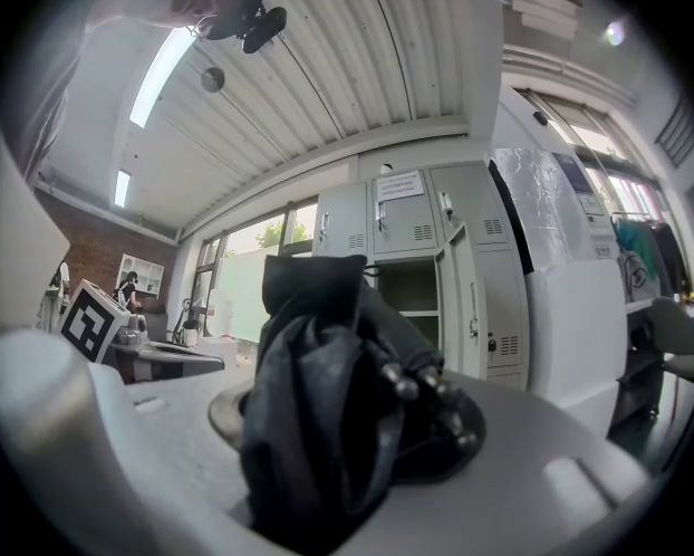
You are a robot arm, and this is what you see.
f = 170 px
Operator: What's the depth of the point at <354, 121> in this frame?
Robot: approximately 53.8 inches
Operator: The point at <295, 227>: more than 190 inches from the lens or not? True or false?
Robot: false
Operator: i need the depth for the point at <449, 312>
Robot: approximately 19.8 inches
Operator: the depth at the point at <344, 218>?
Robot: approximately 32.2 inches
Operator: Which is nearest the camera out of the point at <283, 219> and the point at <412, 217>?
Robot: the point at <412, 217>
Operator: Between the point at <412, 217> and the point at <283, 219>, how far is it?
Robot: approximately 73.3 inches
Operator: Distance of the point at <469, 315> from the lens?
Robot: approximately 14.7 inches
